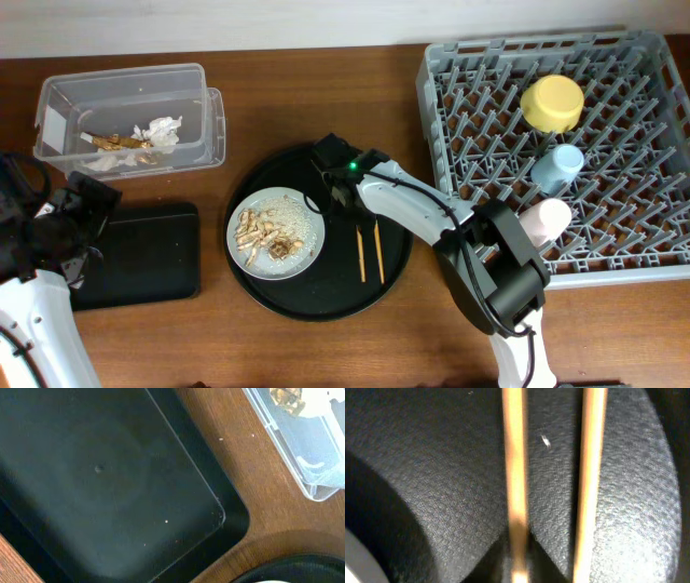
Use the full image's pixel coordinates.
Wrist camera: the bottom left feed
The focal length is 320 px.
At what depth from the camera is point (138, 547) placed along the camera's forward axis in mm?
328

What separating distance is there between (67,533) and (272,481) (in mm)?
227

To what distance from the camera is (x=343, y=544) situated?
0.403 metres

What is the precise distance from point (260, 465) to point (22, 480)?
0.794ft

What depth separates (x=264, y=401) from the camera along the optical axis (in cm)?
35.4

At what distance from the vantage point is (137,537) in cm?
32.7

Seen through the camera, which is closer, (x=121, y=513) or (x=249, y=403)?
(x=121, y=513)

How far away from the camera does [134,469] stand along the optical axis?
1.063 feet

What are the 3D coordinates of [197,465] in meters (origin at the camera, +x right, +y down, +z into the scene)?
(0.027, -0.020, 0.339)

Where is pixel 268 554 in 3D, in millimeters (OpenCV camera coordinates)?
(115, 83, 372)

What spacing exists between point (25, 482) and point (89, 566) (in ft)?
0.315

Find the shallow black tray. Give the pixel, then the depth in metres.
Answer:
[79, 474], 0.311 metres

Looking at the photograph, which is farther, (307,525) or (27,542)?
(307,525)

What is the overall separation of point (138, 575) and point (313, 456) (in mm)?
237

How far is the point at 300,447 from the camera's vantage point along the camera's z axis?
14.44 inches

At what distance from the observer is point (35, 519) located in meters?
0.302

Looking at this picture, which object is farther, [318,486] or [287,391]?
[318,486]

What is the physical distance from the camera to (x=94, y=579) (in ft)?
1.042
